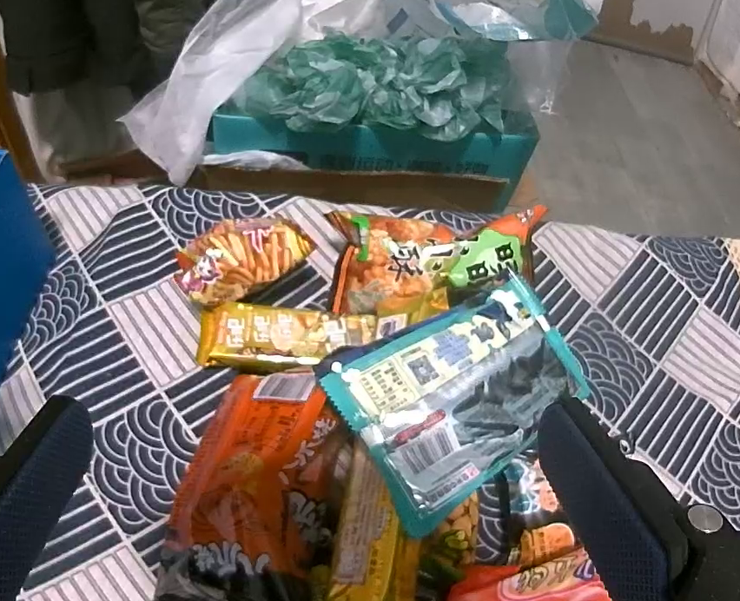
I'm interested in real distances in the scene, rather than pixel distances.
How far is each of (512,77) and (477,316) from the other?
0.287 metres

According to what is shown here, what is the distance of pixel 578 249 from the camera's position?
418 mm

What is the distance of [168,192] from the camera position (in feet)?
1.320

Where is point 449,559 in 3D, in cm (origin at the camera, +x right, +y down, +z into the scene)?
(4.6, 14.2, 26.7)

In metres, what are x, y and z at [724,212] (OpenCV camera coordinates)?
(0.859, -0.187, 1.071)

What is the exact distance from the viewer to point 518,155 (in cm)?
54.9

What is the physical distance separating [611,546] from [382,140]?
0.478 m

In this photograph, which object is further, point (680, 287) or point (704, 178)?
point (704, 178)

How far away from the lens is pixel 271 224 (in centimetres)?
33.9

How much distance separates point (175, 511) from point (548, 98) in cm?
43.6

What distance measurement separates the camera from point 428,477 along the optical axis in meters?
0.246

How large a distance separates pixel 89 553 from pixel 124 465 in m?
0.061

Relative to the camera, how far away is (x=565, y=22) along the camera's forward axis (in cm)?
38.5

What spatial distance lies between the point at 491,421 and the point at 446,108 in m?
0.312

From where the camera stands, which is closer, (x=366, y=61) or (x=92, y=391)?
(x=92, y=391)

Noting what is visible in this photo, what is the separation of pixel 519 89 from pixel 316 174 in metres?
0.224

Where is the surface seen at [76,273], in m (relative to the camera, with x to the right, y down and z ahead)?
(-0.217, -0.017, 0.355)

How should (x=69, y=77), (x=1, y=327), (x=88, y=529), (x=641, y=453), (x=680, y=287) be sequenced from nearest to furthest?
(x=88, y=529), (x=1, y=327), (x=641, y=453), (x=680, y=287), (x=69, y=77)

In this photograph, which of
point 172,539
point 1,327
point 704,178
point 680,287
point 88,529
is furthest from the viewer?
point 704,178

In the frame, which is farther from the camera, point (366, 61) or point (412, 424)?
point (366, 61)

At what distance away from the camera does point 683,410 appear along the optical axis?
0.355m

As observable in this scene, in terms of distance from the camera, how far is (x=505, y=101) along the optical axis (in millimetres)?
489

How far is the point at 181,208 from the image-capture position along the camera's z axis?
1.302ft
